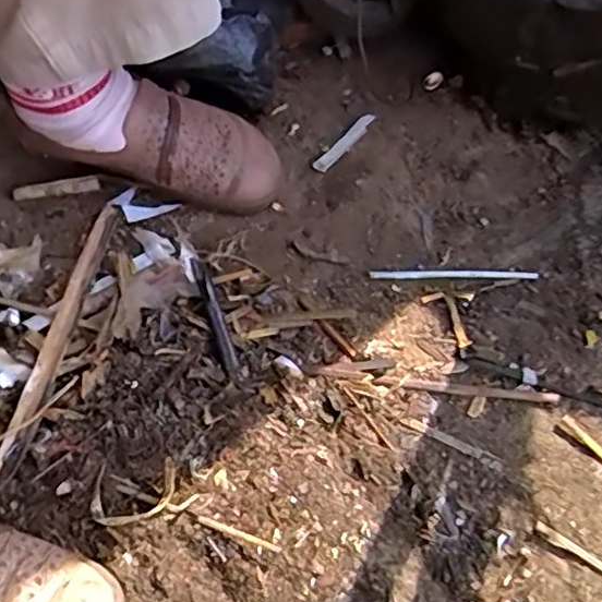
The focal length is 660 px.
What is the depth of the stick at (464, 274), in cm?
49.5
